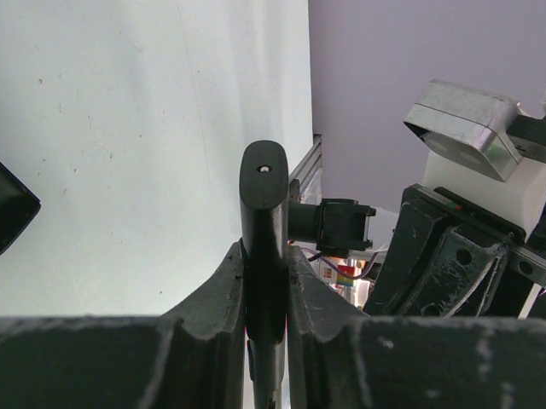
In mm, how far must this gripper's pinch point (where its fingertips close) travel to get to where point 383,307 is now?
81

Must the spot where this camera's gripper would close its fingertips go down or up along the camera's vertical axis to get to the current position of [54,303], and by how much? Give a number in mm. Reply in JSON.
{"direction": "down", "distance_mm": 42}

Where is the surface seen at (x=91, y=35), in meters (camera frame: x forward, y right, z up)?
(0.234, -0.116, 0.109)

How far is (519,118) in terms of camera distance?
0.141 metres

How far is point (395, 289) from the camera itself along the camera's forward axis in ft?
0.621

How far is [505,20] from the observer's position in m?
0.633

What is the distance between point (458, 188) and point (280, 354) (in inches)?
4.82

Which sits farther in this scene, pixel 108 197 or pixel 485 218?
pixel 108 197

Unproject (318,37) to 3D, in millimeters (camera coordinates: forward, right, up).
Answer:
(743, 93, 339)

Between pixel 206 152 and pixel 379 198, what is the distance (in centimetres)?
58.1

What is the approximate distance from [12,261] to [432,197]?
0.747 feet

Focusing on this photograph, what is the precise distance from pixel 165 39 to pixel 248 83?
0.170m

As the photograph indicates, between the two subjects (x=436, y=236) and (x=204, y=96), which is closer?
(x=436, y=236)

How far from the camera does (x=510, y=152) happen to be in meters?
0.150

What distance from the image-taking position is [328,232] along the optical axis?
54.4 cm

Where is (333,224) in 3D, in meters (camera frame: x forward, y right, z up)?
(0.542, 0.089, -0.029)

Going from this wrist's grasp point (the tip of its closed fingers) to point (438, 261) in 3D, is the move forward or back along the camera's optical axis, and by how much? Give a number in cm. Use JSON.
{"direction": "forward", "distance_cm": 2.3}

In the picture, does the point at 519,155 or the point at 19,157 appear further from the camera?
the point at 19,157

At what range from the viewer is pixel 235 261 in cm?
12.2

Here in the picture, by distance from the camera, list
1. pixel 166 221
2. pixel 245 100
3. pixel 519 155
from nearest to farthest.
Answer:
1. pixel 519 155
2. pixel 166 221
3. pixel 245 100

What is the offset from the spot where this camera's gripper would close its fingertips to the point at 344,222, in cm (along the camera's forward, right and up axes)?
(38.7, 10.5, -0.7)

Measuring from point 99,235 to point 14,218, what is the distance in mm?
66

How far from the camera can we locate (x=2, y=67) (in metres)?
0.185

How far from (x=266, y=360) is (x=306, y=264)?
0.136 feet

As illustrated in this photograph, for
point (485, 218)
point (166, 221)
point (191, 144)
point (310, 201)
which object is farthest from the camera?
point (310, 201)

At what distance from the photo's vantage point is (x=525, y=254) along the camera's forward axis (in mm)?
160

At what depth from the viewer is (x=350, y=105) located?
0.786 meters
